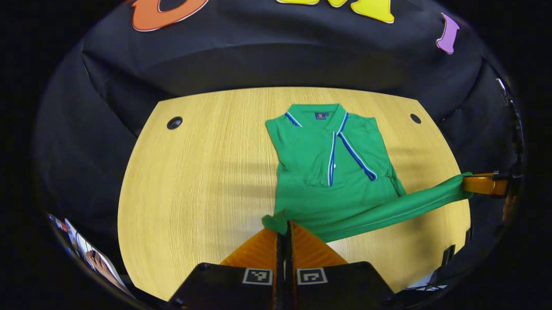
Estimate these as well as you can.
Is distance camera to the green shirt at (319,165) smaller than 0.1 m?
no
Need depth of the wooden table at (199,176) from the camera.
0.264 m
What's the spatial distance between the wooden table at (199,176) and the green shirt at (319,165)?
0.203 m
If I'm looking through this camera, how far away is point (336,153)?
0.270 m
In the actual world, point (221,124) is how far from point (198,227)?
0.228 m
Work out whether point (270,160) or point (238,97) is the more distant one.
point (238,97)
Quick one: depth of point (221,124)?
0.328 m
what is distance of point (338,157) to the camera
0.267 m
